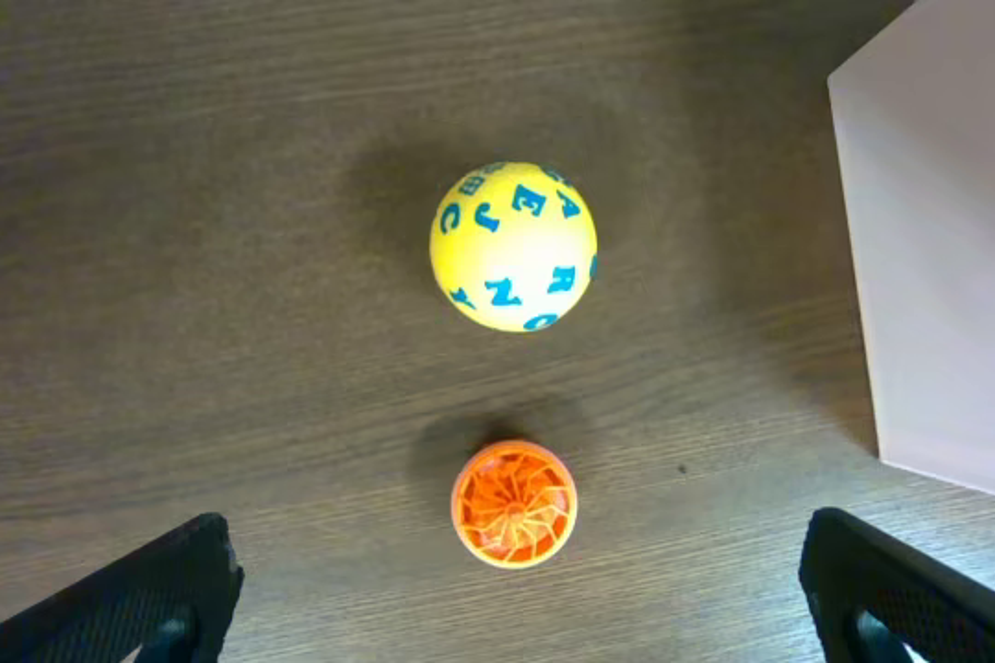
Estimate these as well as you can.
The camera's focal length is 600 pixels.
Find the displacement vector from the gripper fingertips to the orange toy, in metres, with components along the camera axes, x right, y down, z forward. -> (-0.004, 0.035, 0.145)
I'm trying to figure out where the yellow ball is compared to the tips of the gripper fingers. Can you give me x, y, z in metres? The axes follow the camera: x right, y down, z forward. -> (-0.003, -0.068, 0.115)
